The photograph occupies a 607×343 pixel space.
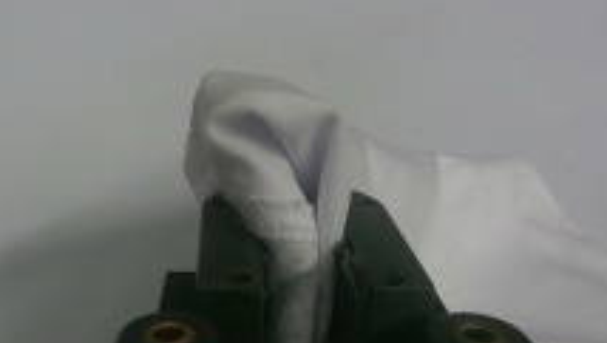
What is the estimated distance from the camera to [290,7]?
28.2 centimetres

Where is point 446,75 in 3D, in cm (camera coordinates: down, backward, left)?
(-4.3, -29.0, -6.3)

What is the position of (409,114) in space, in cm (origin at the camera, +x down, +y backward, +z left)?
(-2.3, -26.5, -4.3)

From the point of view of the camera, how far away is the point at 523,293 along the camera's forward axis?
229mm

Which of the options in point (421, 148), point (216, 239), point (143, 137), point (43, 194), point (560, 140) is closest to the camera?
point (216, 239)

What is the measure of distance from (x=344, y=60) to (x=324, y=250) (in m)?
0.185

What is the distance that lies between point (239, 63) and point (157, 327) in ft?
0.625

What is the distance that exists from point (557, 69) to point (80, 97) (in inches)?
8.96

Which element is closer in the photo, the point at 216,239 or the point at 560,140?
the point at 216,239

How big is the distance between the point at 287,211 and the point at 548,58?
262 millimetres

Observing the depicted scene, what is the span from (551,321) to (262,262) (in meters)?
0.169

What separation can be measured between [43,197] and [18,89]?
4.6 centimetres

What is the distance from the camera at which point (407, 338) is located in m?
0.078

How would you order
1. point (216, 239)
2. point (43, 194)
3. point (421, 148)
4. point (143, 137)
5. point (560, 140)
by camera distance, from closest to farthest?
1. point (216, 239)
2. point (43, 194)
3. point (143, 137)
4. point (421, 148)
5. point (560, 140)

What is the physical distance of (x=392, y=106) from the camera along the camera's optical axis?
265 millimetres

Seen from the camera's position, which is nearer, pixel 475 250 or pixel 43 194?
pixel 43 194

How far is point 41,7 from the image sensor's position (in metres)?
0.234

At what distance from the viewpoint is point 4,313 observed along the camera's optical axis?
0.535ft

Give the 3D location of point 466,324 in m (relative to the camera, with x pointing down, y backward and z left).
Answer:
(0.018, -0.075, -0.019)

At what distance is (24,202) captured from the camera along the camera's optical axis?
184mm

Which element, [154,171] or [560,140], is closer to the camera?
[154,171]

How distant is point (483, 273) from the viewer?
0.228 metres

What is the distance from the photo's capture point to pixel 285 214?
3.88 inches
